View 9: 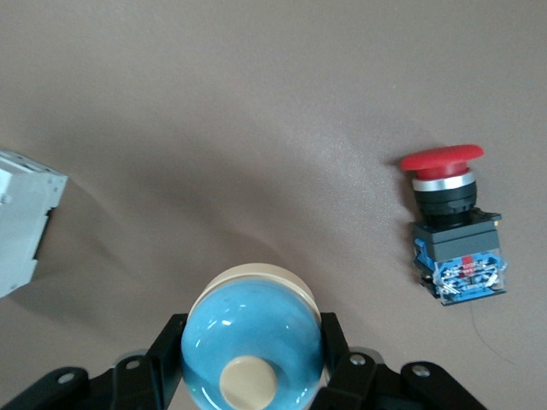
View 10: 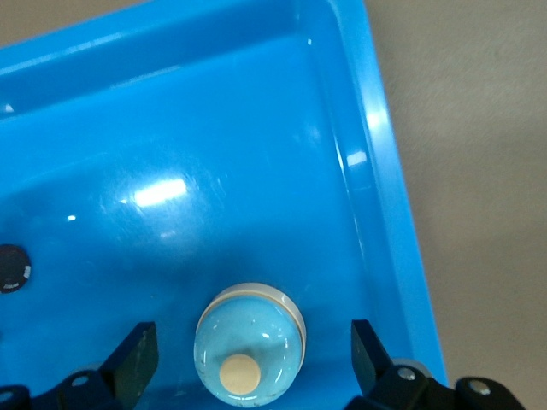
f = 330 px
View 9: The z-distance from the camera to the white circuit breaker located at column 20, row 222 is 7 inches.
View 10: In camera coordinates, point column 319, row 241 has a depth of 8 inches.
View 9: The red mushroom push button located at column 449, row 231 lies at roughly 6 inches from the camera.
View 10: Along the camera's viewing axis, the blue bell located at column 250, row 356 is 6 inches out.
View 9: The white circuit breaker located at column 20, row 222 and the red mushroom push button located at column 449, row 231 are 9 inches apart.
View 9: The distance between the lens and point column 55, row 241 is 8 inches.
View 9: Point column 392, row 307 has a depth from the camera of 8 inches.
